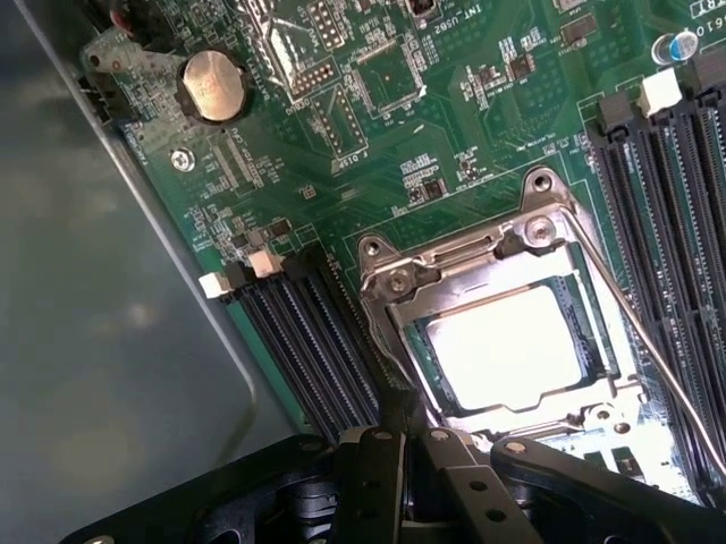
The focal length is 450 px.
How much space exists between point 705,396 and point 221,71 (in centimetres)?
18.3

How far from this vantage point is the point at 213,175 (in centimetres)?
14.9

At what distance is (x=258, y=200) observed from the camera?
150 mm

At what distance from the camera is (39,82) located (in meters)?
0.129

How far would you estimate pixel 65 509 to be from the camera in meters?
0.098

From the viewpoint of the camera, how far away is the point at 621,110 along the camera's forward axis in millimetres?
104

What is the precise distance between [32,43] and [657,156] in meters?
0.182

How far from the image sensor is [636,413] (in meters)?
0.153

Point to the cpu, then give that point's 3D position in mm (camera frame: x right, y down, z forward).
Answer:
(505,347), at (47, 23, 145)

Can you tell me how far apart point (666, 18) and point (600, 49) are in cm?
1.6

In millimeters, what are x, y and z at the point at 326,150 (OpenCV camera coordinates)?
(-11, -40, 139)

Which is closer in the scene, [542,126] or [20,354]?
[20,354]

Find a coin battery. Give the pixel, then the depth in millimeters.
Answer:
[216, 84], 133 millimeters

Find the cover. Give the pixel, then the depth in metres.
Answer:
[465, 297], 0.142 metres

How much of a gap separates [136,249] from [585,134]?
140 mm

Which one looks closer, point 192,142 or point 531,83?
point 531,83

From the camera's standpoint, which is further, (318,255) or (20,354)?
(318,255)

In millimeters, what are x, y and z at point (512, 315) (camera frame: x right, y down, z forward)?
(47, 12, 141)

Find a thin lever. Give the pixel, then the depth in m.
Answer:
[652,347], 0.139 m

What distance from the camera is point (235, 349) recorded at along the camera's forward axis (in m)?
0.169

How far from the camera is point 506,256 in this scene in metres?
0.135
